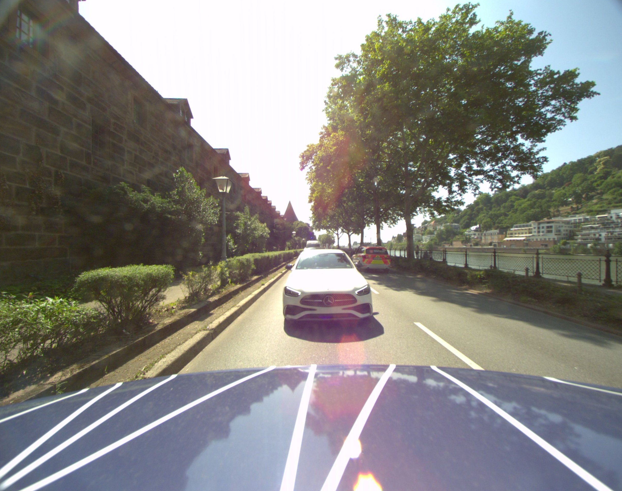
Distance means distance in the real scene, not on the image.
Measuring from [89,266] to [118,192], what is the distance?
278cm

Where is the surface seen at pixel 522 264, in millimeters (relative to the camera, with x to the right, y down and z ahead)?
(10419, 951, 11284)

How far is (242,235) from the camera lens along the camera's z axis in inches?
770

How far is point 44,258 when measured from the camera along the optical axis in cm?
683

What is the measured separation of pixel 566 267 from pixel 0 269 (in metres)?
18.3

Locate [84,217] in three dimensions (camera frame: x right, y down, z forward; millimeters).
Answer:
(-7090, -884, 7396)

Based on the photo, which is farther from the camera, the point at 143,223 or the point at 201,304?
the point at 143,223

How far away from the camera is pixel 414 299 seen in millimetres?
7217

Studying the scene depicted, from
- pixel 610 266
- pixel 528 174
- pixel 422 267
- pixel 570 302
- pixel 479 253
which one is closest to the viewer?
pixel 570 302

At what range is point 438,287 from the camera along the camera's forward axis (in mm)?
9606

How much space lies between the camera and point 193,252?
460 inches

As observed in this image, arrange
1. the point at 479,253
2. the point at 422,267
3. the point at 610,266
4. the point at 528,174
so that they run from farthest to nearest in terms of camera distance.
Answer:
the point at 528,174, the point at 479,253, the point at 422,267, the point at 610,266

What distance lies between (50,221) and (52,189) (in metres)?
0.96

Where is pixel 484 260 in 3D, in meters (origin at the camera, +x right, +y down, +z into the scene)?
(10.40, 0.94, 13.82)

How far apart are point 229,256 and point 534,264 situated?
17.8m

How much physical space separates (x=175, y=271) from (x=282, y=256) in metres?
7.71

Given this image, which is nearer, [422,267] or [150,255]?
[150,255]

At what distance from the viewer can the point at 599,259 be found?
8.04m

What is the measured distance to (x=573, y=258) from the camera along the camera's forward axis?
889cm

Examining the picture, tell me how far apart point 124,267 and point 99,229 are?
91.4 inches

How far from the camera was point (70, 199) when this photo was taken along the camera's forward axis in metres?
7.57

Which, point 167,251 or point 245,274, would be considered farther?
point 167,251

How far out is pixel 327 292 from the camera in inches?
171
